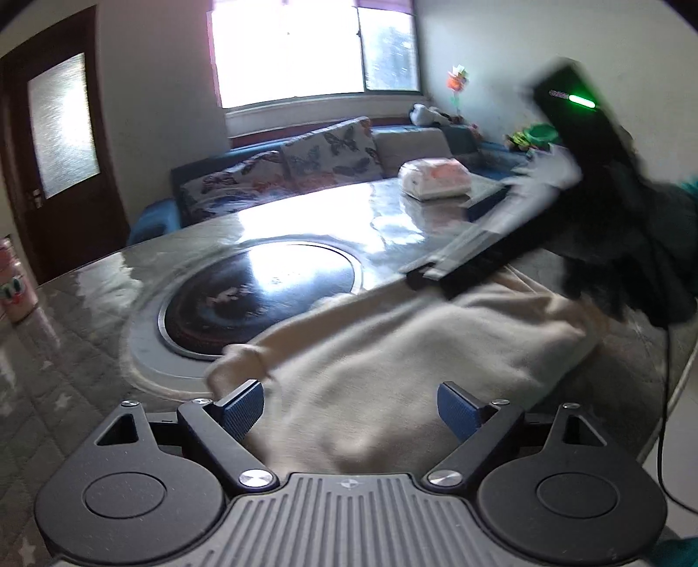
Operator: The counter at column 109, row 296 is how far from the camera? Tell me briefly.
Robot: I'd say 37.5 cm.
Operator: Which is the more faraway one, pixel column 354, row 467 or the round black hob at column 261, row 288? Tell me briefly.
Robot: The round black hob at column 261, row 288 is the farther one.
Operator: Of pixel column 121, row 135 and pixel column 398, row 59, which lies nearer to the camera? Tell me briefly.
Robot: That would be pixel column 121, row 135.
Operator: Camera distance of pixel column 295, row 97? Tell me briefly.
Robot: Roughly 238.4 cm.
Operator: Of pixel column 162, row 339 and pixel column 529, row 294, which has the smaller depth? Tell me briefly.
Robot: pixel column 529, row 294
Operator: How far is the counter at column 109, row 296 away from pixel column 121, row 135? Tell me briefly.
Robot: 177.8 cm or so.
